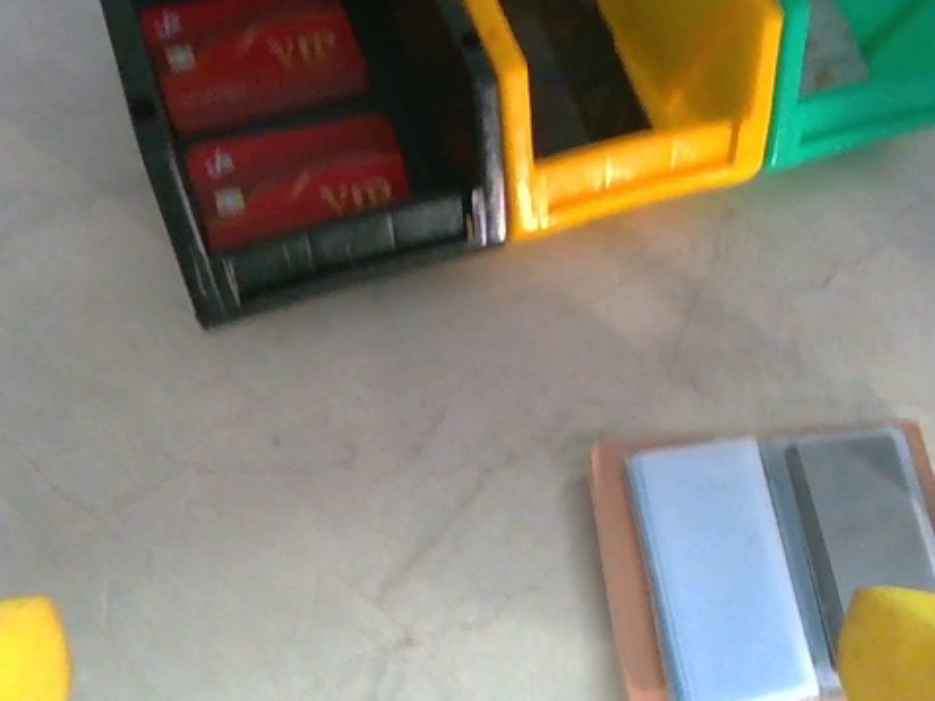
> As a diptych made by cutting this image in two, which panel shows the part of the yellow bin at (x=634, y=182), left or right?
right
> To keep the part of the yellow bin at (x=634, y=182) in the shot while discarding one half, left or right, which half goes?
left
